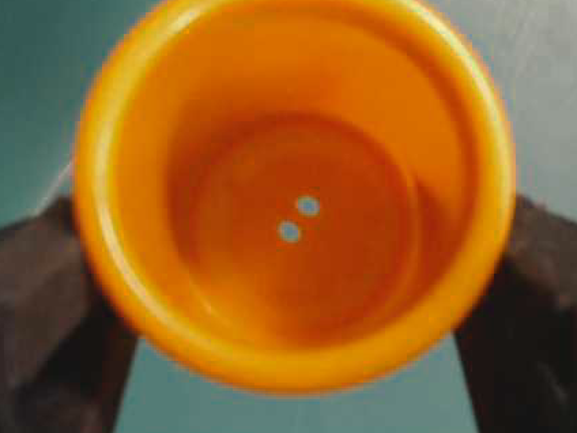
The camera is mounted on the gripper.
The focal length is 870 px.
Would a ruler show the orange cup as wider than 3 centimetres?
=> yes
